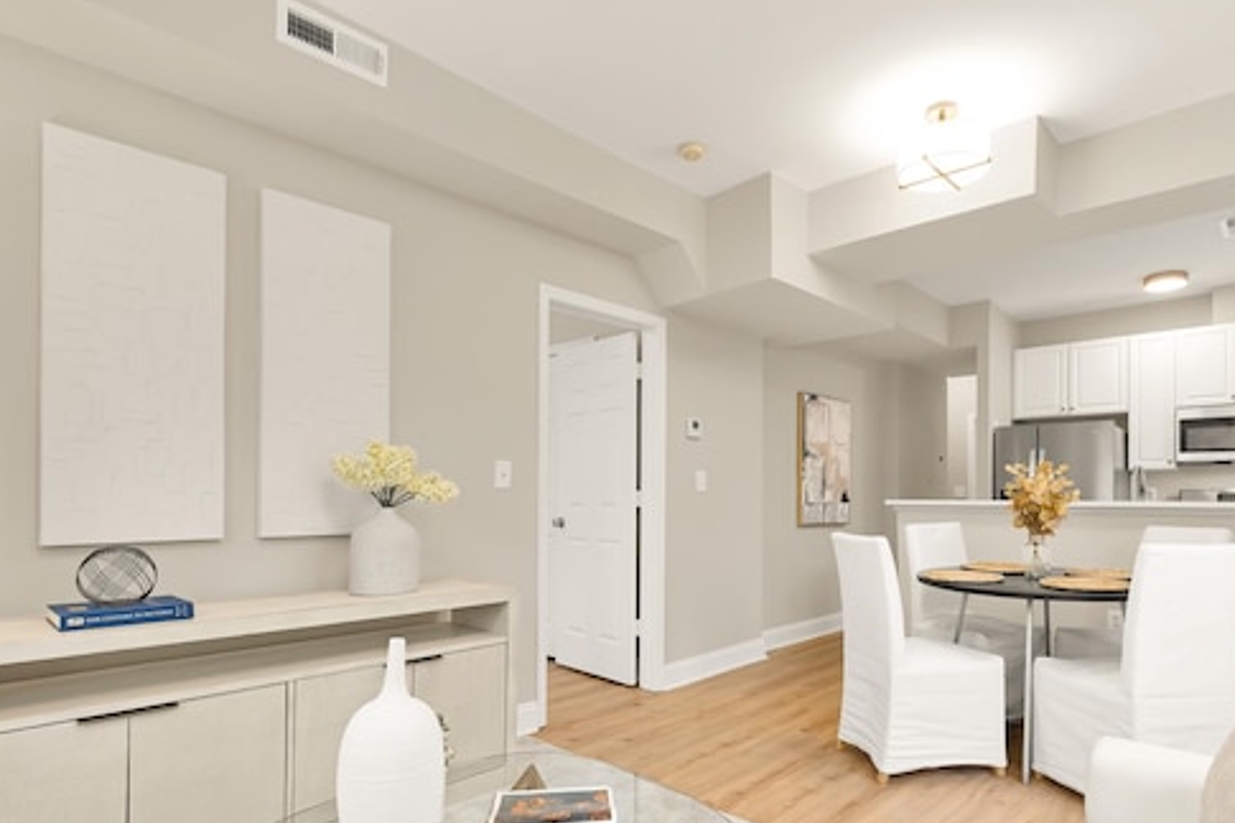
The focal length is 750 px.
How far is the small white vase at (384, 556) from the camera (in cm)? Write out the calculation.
Endpoints: (384, 507), (384, 595)
True size ≈ 31.0 cm
Size in the image = 595 − 507 = 88 px
Depth = focal length × true size / size in the image = 750 × 31.0 / 88 = 264.2 cm
